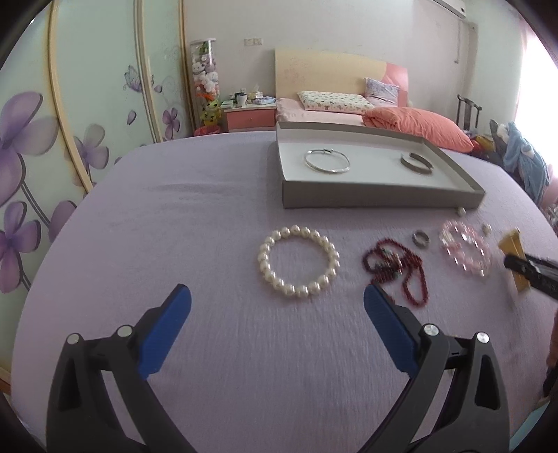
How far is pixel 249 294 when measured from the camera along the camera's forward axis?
0.518 feet

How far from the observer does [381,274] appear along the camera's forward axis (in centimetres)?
16.5

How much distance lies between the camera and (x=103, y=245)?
19.2cm

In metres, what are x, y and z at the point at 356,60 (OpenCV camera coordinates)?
(0.795, -1.689, 1.560)

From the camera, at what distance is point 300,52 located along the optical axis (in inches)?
60.22

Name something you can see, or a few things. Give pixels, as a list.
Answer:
- pearl bracelet (298,260)

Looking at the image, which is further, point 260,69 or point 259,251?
point 260,69

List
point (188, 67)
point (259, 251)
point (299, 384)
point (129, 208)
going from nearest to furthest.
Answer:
1. point (299, 384)
2. point (259, 251)
3. point (129, 208)
4. point (188, 67)

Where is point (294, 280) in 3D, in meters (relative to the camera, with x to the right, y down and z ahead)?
(0.013, 0.042, 0.166)

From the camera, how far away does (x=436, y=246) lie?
0.614 feet

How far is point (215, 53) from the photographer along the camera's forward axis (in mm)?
1502

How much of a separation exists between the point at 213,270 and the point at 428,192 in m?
0.25

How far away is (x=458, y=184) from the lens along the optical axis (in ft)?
0.90

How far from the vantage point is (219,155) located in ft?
1.07

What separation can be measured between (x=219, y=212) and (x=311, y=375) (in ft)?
0.59

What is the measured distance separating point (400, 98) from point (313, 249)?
2551 millimetres

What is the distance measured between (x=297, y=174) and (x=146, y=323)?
246mm

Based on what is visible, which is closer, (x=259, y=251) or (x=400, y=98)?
(x=259, y=251)
